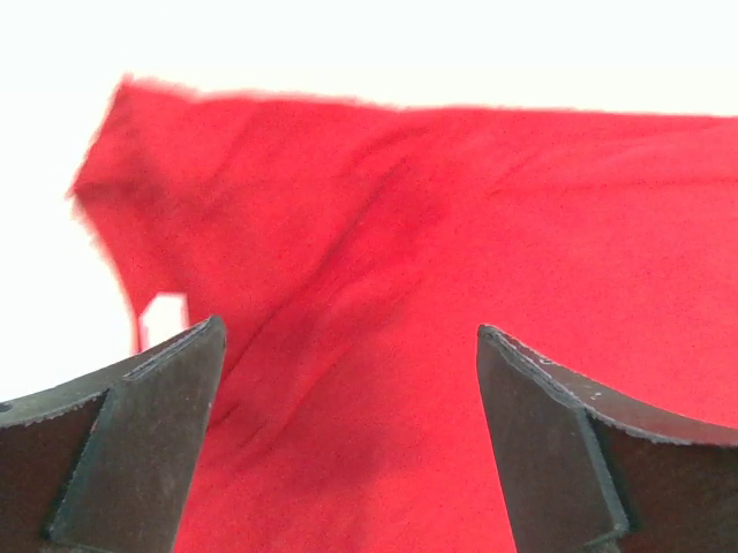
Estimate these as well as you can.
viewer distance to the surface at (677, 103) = 37 cm
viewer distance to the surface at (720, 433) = 7 cm
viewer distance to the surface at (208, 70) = 27 cm
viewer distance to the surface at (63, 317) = 24 cm
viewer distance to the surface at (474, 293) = 30 cm
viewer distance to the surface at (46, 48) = 25 cm
